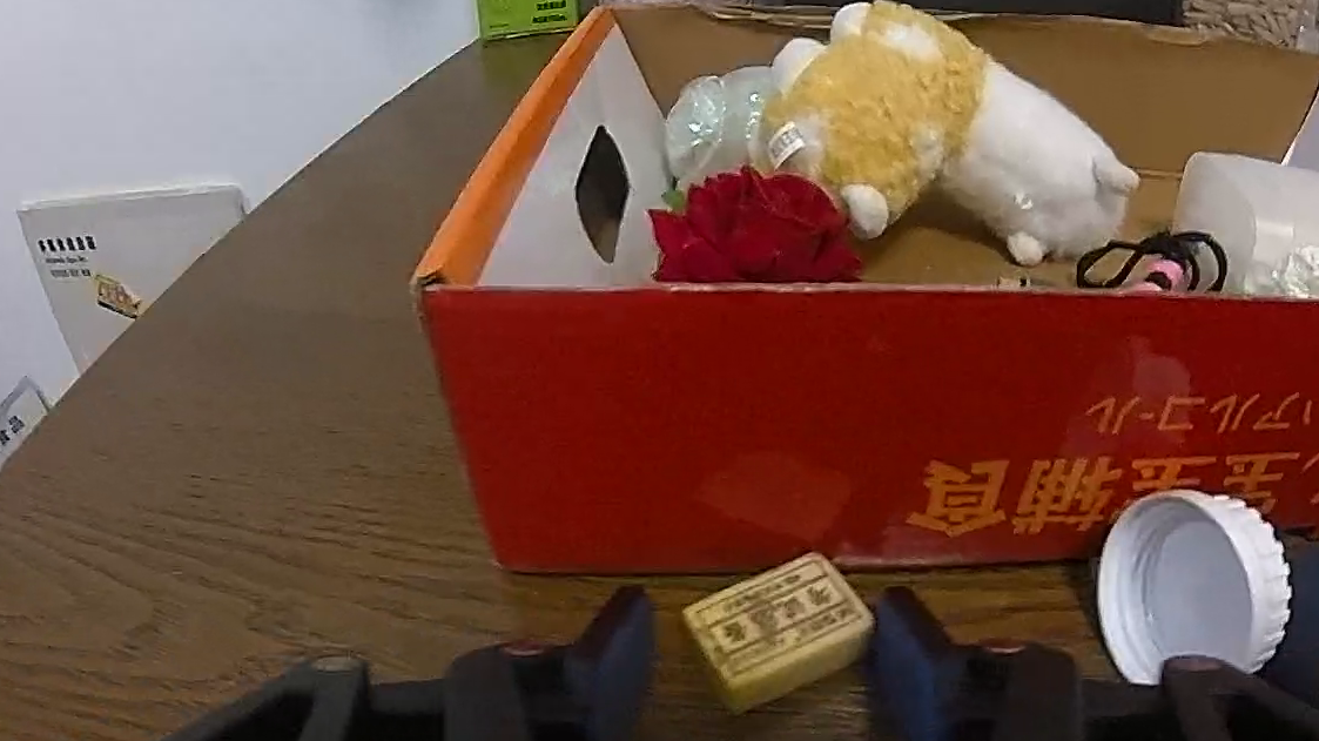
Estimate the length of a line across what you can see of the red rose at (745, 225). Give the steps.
Real size: about 5.0 cm
Edge pixels: (653, 225), (846, 225)
Size in pixels = 846 - 653 = 193 px
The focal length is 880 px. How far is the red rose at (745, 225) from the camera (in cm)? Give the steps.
Distance = focal length * real size / size in pixels = 880 * 5.0 / 193 = 22.8 cm
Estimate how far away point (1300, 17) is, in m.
0.493
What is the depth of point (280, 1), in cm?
66.8
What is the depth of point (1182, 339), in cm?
14.3
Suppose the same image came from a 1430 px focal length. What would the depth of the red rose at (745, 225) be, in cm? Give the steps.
Distance = focal length * real size / size in pixels = 1430 * 5.0 / 193 = 37.0 cm
